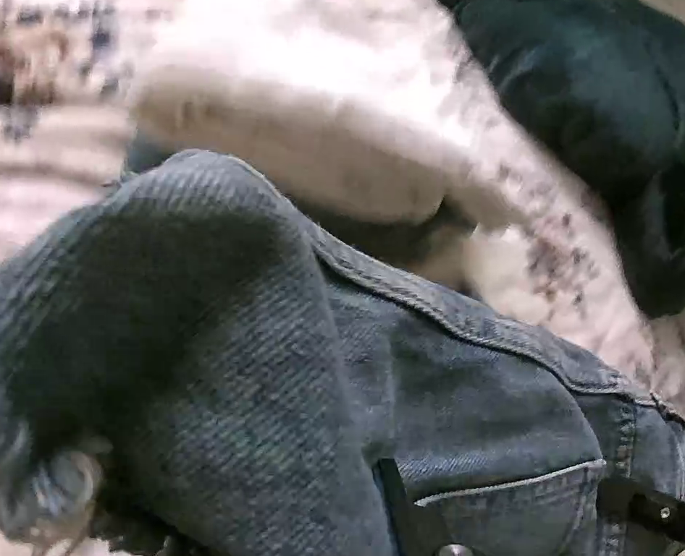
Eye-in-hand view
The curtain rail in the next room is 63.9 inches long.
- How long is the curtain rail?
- 63.9 inches
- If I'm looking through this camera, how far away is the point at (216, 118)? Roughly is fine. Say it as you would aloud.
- twenty-three centimetres
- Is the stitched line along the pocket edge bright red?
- No, it's whitish.
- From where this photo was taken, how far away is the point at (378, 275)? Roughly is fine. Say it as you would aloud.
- fourteen centimetres
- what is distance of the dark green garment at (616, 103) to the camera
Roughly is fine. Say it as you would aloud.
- sixty centimetres
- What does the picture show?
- A blurry close view of blue-grey denim on pale floral fabric, with a pale folded item and a dark green item behind it.
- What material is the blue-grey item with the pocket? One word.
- Denim
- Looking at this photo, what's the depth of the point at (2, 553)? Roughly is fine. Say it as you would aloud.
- fourteen centimetres
